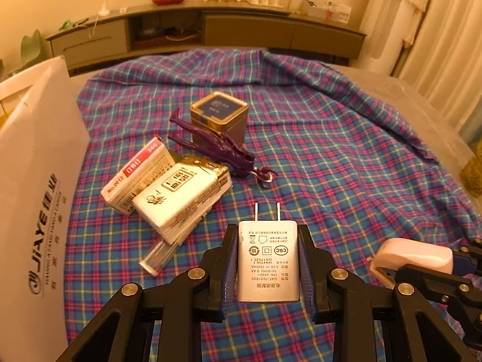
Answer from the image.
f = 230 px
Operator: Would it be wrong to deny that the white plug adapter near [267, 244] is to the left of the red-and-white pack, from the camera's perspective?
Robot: no
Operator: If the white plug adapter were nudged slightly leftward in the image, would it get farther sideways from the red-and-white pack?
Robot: no
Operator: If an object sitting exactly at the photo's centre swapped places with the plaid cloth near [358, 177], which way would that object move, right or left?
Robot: right
